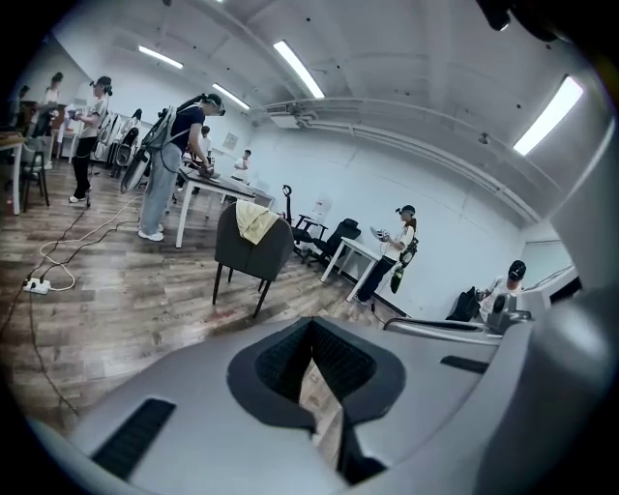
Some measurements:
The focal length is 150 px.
Input: What's the range from the camera to the point at (x=304, y=148)?
1) 4.0 feet 2) 6.7 feet 3) 11.3 feet 4) 19.0 feet
Output: 3
Input: How far does the garment located at (x=256, y=221) lie from the point of view of this shot?
1) 1.3 feet 2) 2.0 feet
Output: 2
Input: Please report the distance between the lens and the point at (x=387, y=258).
1) 3.8 feet 2) 6.1 feet
Output: 2
Input: How far back from the lens is the point at (x=273, y=225)?
1) 2.2 feet 2) 0.5 feet 3) 1.3 feet 4) 0.8 feet
Output: 1
